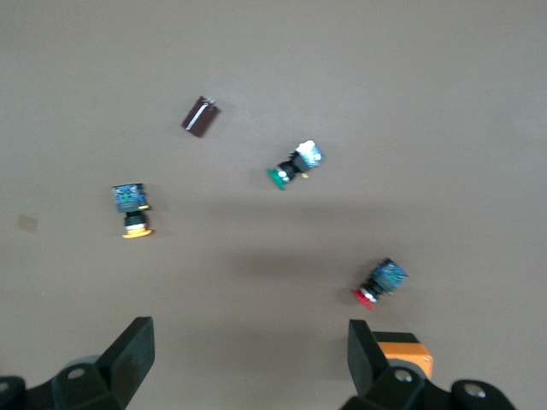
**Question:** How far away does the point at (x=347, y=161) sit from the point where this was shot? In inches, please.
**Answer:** 19 in.

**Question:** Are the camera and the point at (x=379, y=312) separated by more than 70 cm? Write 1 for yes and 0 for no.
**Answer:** 0

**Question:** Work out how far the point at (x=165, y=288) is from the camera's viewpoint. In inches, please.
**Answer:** 21 in.

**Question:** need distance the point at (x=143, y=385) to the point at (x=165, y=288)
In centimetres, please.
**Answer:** 18 cm.

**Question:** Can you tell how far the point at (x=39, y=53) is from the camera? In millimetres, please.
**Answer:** 470 mm.

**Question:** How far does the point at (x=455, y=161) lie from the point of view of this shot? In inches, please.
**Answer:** 19 in.

